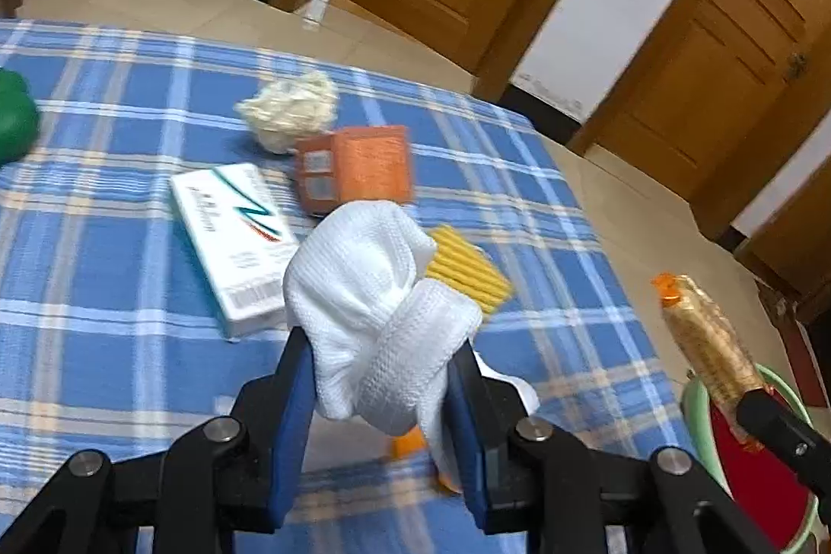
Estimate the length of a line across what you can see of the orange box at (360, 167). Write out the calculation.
True size ≈ 6.3 cm
Edge pixels: (296, 177), (409, 160)
Size in the image = sqrt((409 - 296)^2 + (177 - 160)^2) = 114 px
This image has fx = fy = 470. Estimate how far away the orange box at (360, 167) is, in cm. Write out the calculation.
Distance = focal length * true size / size in the image = 470 * 6.3 / 114 = 26.0 cm
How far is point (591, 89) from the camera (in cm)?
165.7
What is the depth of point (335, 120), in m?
0.343
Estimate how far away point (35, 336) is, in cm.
15.9
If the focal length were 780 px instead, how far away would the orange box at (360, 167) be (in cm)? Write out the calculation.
Distance = focal length * true size / size in the image = 780 * 6.3 / 114 = 43.1 cm
